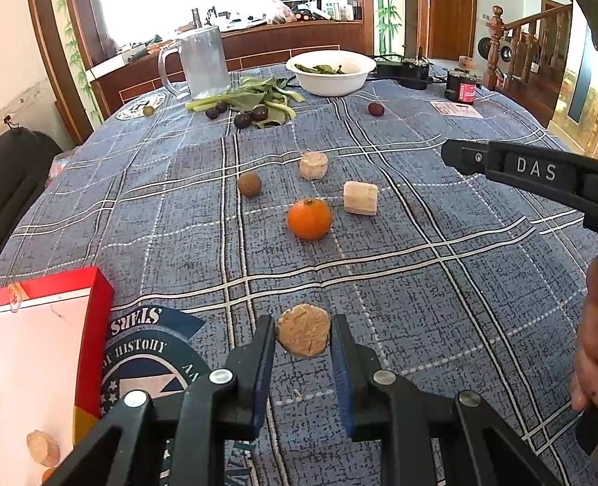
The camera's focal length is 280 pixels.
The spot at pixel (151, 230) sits 24.1cm from the camera.
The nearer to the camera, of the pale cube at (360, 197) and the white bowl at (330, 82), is the pale cube.
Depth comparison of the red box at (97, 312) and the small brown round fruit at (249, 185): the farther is the small brown round fruit.
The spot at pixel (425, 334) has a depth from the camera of 15.6cm.
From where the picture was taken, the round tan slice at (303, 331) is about 11.2cm away.
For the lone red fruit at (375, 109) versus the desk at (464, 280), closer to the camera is the desk.
